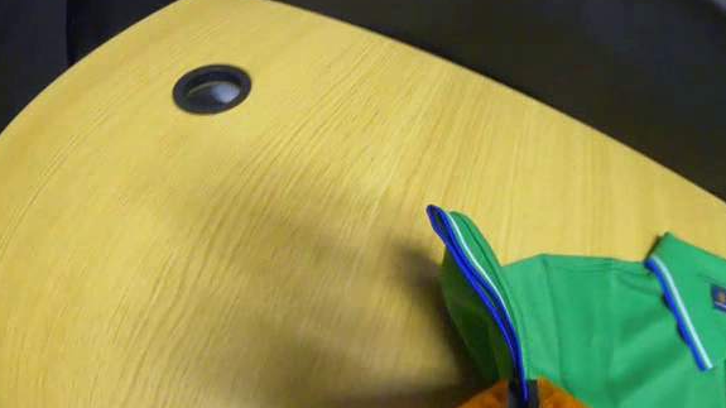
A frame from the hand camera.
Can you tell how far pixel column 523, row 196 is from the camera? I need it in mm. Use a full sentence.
The distance from the camera to pixel column 523, row 196 is 226 millimetres.

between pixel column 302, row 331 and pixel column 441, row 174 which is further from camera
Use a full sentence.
Of pixel column 302, row 331 and pixel column 441, row 174, the more remote from the camera is pixel column 441, row 174.

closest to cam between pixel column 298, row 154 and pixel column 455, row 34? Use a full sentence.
Checking pixel column 298, row 154 against pixel column 455, row 34, the one with less depth is pixel column 298, row 154.

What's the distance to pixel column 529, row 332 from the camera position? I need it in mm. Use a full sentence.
In camera coordinates, pixel column 529, row 332 has a depth of 172 millimetres.

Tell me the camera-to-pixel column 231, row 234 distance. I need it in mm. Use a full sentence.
In this image, the depth of pixel column 231, row 234 is roughly 181 millimetres.

